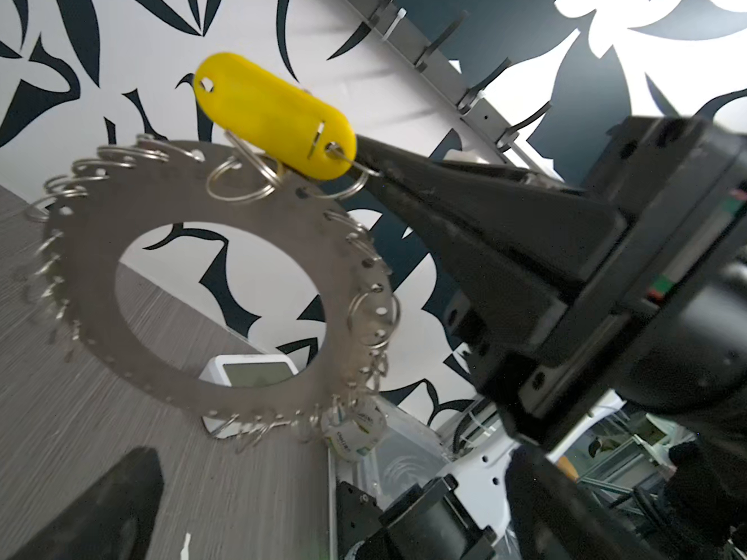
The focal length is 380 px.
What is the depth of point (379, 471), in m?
0.54
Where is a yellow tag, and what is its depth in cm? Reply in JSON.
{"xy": [268, 111], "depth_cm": 10.0}
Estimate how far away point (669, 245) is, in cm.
9.5
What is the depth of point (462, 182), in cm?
11.0
